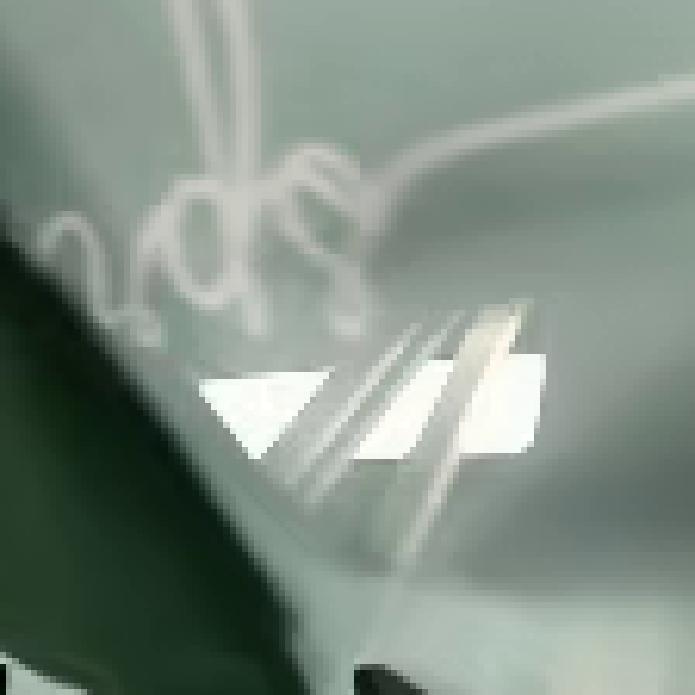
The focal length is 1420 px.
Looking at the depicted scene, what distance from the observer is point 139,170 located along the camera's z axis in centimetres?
17.1

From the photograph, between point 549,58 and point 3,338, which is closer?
point 549,58

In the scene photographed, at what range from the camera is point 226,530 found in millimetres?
206

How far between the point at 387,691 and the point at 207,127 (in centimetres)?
7.6

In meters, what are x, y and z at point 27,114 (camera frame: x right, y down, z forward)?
(-0.039, -0.029, 0.174)

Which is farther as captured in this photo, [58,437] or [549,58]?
[58,437]

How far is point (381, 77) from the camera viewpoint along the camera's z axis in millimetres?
147

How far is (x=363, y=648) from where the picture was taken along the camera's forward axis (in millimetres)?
207

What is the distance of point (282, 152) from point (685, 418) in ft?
0.17

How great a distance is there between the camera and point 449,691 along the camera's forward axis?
0.20 meters

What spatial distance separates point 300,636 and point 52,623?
0.04 m

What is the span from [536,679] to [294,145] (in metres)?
0.08

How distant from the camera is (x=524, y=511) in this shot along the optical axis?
0.573ft

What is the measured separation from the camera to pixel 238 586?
0.21m

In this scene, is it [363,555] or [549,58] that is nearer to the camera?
[549,58]

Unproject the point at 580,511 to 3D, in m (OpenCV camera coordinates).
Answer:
(0.027, 0.019, 0.170)

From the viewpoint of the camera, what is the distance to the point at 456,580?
0.617 feet

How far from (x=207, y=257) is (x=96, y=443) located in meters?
0.04

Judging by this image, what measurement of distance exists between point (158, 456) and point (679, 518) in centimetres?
7.3

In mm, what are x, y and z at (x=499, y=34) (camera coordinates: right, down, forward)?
(14, -29, 139)

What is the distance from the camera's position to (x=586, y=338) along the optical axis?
0.15 meters
